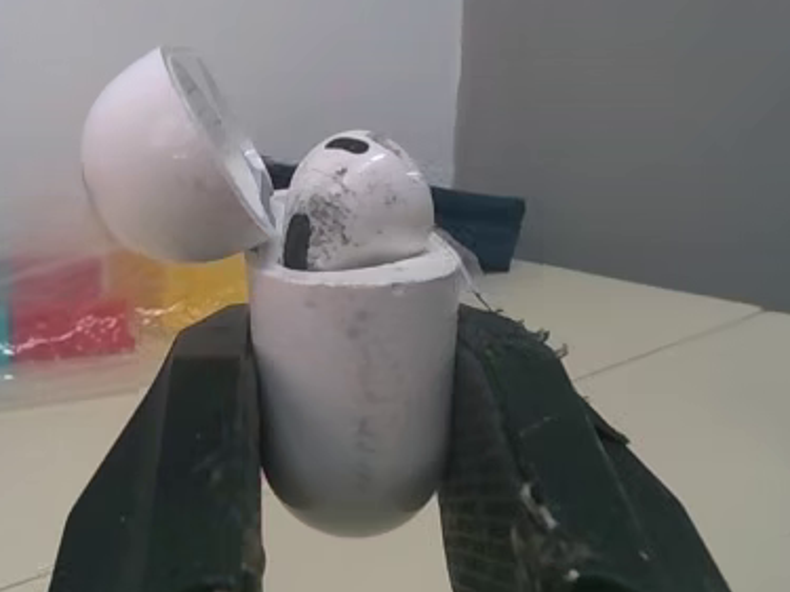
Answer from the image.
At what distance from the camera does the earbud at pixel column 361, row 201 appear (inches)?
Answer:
3.0in.
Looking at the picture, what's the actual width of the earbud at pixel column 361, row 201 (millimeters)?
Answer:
14mm.
